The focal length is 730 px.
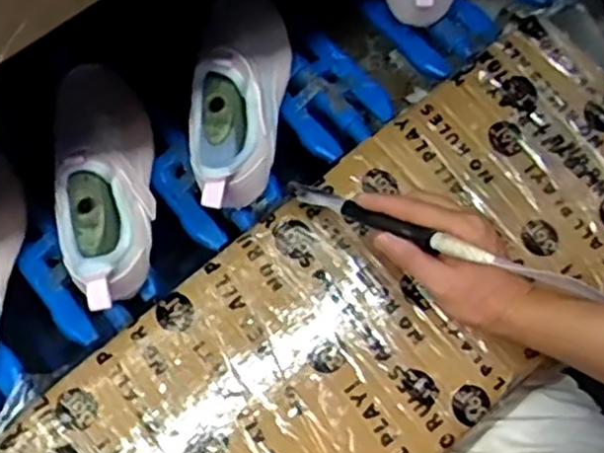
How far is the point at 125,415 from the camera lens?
1.849 feet

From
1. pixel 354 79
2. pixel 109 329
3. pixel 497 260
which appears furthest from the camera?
pixel 354 79

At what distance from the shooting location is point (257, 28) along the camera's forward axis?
68.7 centimetres

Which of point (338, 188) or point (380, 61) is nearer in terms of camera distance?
point (338, 188)

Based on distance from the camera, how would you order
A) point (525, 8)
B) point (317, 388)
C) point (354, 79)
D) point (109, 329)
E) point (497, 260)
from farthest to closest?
point (525, 8) → point (354, 79) → point (109, 329) → point (317, 388) → point (497, 260)

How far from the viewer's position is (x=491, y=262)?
52.4 centimetres

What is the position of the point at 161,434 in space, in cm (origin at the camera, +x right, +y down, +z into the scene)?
(-10.9, 16.2, 56.1)

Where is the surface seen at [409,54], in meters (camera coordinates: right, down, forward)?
(0.109, -0.174, 0.759)

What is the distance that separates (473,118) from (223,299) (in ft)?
0.903

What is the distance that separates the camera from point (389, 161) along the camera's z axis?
2.114 feet

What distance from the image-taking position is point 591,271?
24.63 inches

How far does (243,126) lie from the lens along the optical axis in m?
0.619

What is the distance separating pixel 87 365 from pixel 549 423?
1.284 ft

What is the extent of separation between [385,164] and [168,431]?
290 mm

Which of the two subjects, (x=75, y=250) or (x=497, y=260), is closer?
(x=497, y=260)

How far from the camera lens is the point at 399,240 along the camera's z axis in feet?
1.827

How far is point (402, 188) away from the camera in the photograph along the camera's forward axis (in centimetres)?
64.0

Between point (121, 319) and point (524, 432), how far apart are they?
1.184ft

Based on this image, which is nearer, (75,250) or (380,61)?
(75,250)

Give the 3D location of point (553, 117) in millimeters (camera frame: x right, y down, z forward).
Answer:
(227, -98, 668)

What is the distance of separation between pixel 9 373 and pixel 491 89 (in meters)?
0.494

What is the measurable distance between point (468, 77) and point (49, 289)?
0.421 metres

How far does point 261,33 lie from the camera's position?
0.686 m
